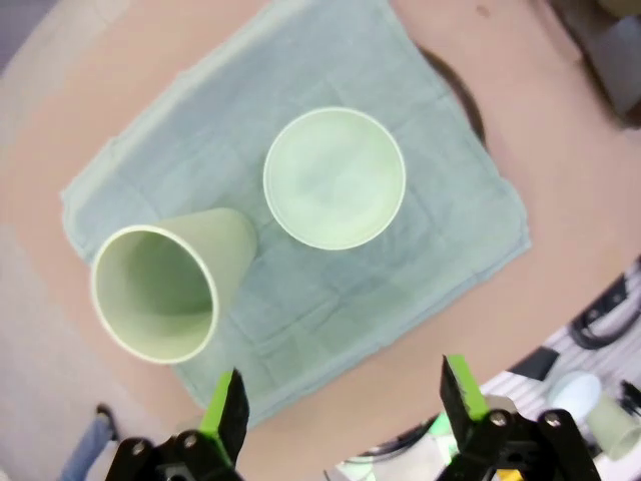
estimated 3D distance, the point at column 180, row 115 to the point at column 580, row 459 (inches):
14.4
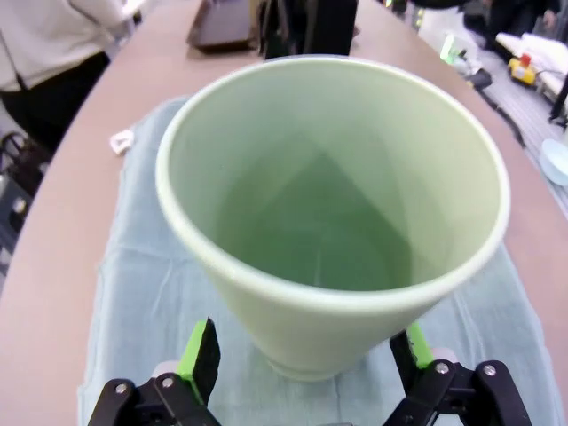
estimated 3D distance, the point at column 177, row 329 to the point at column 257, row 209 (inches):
4.8
